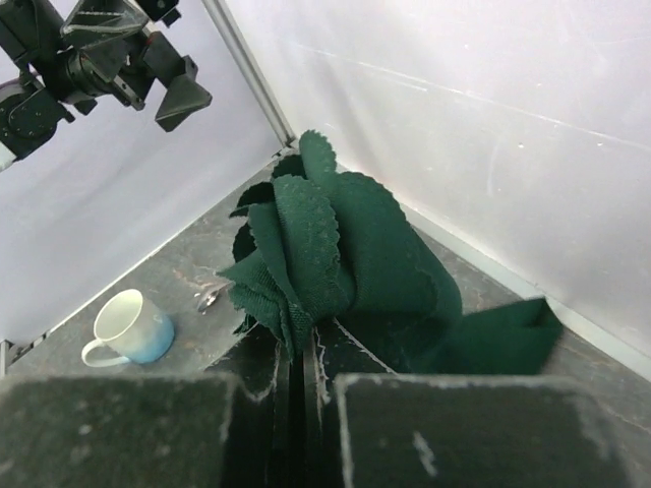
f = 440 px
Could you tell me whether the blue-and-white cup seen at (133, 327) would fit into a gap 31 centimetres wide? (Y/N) Y.
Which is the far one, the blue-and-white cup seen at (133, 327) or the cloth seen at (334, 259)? The farther one is the blue-and-white cup.
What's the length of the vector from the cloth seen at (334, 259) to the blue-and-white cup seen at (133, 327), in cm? Roughly 58.2 centimetres in a straight line.
